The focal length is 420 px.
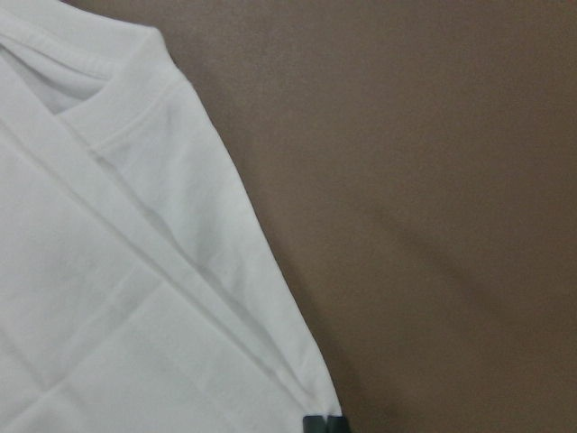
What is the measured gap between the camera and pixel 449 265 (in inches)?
6.45

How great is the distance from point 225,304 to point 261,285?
16 mm

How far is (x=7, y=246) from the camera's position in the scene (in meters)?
0.19

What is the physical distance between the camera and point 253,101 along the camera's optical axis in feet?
0.60

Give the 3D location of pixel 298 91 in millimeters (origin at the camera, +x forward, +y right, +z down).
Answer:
(182, 4, -54)

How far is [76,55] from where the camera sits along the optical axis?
0.19m

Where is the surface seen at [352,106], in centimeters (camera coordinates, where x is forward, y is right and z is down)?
(17.8, 2.7, -4.6)

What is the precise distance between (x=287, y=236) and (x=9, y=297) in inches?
5.11

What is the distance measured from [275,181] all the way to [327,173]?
0.02m

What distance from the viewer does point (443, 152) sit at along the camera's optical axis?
171 millimetres

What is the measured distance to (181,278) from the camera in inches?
6.90

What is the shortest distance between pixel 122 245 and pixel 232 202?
52 mm

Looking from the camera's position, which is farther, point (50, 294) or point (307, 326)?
point (50, 294)

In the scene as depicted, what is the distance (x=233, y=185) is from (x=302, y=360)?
76mm

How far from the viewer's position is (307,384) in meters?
0.16

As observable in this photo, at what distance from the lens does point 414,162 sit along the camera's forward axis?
6.75 inches

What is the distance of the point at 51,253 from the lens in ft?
0.61

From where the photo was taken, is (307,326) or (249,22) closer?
(307,326)

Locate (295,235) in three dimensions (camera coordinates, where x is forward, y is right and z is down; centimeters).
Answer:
(17.2, 0.2, 0.9)

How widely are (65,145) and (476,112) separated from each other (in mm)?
178
